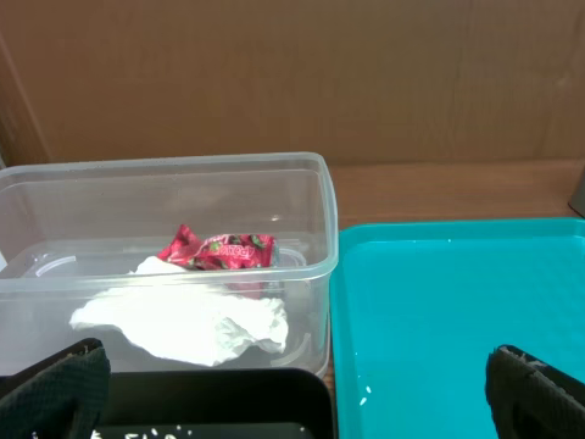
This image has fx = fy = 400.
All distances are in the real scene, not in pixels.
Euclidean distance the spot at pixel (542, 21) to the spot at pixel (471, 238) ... 0.313 m
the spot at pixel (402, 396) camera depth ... 0.265 m
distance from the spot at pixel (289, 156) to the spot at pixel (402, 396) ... 0.225 m
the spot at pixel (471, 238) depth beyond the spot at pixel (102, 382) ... 0.324 m
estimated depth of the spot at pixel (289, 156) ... 0.377 m
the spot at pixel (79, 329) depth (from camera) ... 0.292 m
